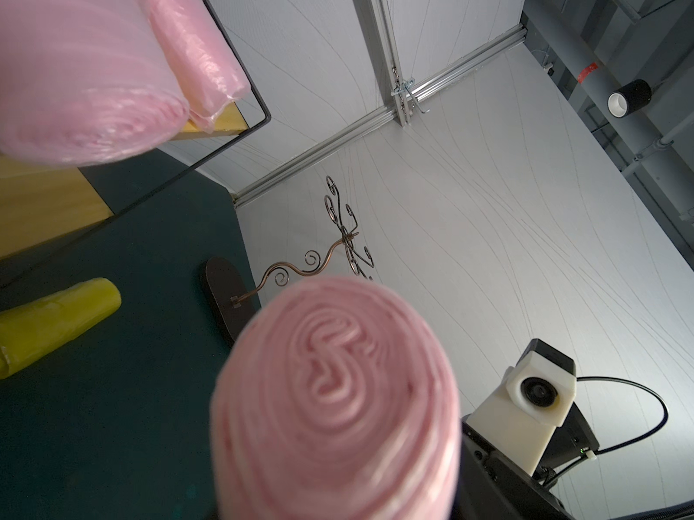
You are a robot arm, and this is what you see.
Along the camera's viewing axis, the surface at (135,489) is 39.2 centimetres out.
Measured from the camera, the farther of the surface at (388,112) and the surface at (147,329) is the surface at (388,112).
Along the camera's viewing axis, the surface at (671,277) is 55.3 centimetres out.
A string stretched from the surface at (583,339) to the surface at (379,225) would measure 52.2 centimetres.
The distance between the lens and the surface at (583,339) is 58.9 centimetres.
Relative to the camera, the surface at (184,291) sits at a depth of 59.6 centimetres.
The surface at (379,225) sits 80.1 centimetres from the camera.
